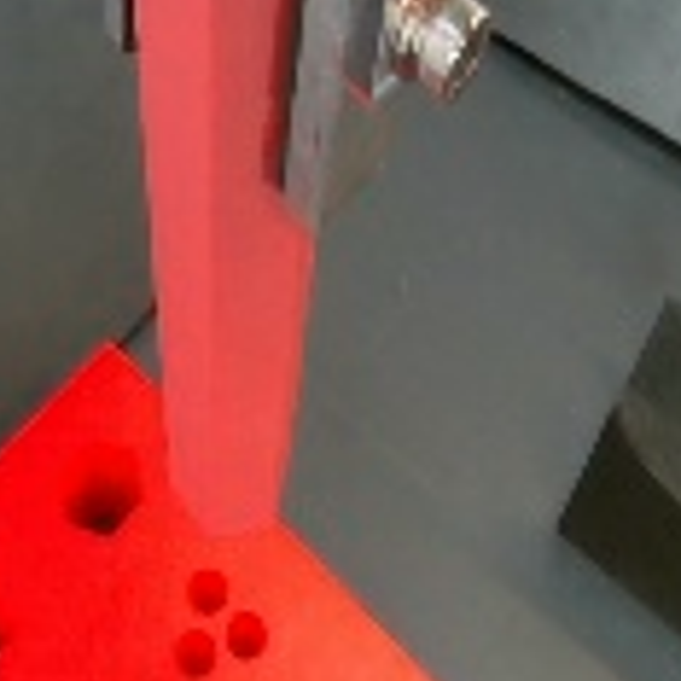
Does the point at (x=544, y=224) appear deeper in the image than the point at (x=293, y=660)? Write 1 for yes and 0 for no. 1
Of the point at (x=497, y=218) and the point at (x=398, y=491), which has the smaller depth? The point at (x=398, y=491)
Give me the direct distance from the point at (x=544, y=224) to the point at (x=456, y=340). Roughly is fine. 4 inches
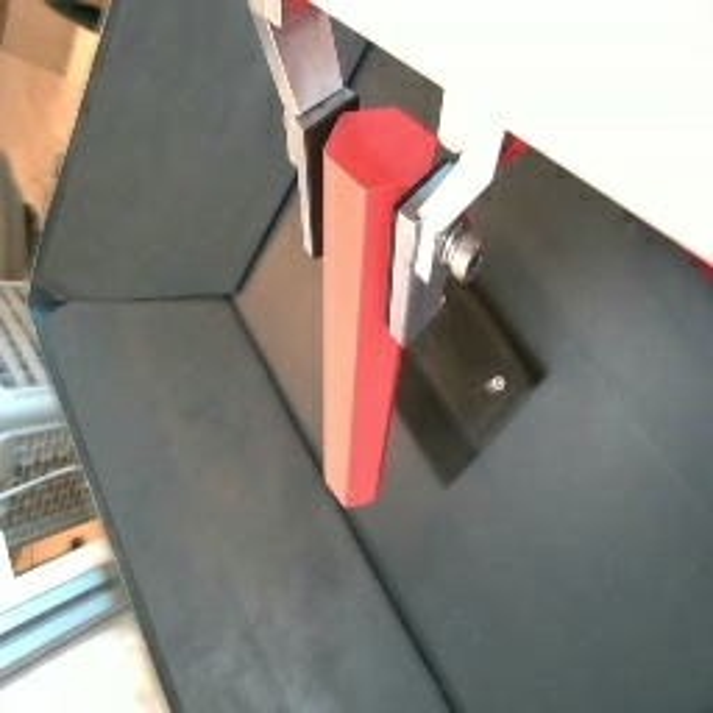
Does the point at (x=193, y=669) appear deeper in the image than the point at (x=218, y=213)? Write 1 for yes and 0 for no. 0
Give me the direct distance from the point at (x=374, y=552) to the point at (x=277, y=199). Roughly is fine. 12 inches
